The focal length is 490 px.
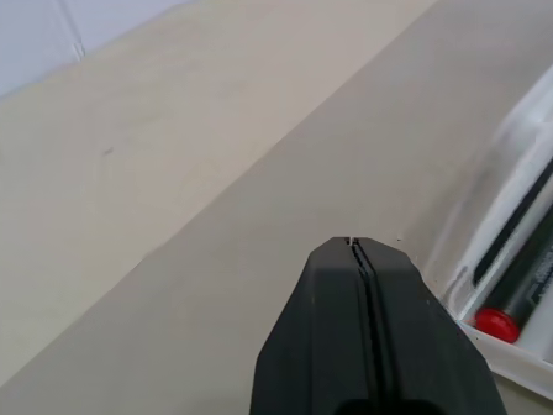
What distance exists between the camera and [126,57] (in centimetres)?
56.7

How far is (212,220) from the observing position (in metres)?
0.29

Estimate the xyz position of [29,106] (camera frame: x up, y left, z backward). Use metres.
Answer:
(0.100, 0.244, -0.507)

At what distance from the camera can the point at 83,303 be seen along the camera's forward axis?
25.1 cm

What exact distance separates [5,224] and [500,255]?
0.30 meters

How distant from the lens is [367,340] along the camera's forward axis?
2.52 inches

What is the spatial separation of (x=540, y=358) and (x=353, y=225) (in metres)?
0.12

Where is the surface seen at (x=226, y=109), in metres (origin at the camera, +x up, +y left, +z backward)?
(0.080, 0.040, -0.404)

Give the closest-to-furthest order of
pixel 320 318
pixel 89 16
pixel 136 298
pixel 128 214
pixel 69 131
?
pixel 320 318 < pixel 136 298 < pixel 128 214 < pixel 69 131 < pixel 89 16

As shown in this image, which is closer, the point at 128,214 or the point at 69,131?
the point at 128,214

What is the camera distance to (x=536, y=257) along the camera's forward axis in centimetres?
19.0

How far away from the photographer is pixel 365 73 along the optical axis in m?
0.40

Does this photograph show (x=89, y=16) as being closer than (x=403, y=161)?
No

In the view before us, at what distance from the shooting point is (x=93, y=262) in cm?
27.7

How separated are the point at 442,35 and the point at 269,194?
0.25 meters

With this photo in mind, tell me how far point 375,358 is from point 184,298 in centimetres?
18.6

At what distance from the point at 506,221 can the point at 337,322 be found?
0.572ft

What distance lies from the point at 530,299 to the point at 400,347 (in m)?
0.14

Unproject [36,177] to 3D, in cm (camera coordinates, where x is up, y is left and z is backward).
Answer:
(2.2, 17.9, -38.0)

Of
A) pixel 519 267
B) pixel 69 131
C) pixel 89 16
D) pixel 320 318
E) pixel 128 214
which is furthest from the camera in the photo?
pixel 89 16

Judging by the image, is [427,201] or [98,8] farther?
[98,8]

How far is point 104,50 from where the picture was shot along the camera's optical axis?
0.61 meters

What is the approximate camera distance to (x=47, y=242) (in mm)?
303
